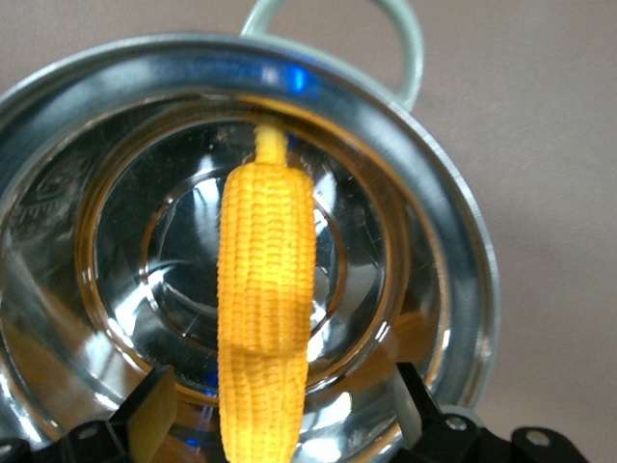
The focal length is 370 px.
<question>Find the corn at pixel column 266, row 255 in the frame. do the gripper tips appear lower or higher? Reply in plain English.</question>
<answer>In the frame, the gripper tips appear lower than the corn at pixel column 266, row 255.</answer>
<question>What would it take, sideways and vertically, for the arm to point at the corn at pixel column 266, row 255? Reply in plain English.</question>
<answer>You point straight at the corn at pixel column 266, row 255 after moving 10 mm left and 48 mm up.</answer>
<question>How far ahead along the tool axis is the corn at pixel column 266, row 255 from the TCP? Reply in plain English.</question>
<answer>Counting only the direction the gripper points, the corn at pixel column 266, row 255 is ahead of the jaw tips by 18 mm.</answer>
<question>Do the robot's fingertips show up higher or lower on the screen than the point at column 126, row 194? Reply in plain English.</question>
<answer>The robot's fingertips are lower in the picture.</answer>
